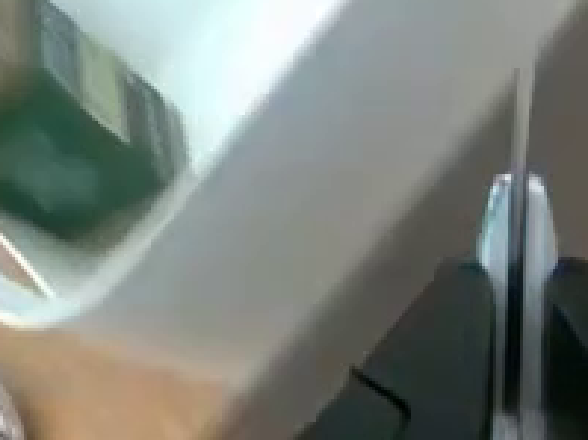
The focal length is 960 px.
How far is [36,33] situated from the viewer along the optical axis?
0.834 feet

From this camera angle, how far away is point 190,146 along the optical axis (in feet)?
1.02

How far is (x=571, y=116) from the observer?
0.19 m

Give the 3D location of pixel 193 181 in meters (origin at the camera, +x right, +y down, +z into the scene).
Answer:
(-0.019, -0.008, 0.193)

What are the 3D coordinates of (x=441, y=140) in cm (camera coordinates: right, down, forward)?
(3.9, -2.1, 24.7)

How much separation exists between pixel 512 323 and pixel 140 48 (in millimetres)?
255

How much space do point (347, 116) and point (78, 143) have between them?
86mm

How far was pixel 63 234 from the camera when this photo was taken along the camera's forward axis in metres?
0.29

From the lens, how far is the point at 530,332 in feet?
0.31

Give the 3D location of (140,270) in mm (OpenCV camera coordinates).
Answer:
(-29, 9, 196)

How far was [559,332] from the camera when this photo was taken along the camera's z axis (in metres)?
0.09

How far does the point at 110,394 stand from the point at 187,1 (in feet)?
0.43

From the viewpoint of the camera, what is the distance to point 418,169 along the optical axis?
247mm

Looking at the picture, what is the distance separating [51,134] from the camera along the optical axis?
0.850 feet

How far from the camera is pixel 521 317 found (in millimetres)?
94

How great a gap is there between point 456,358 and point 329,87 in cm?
13.2
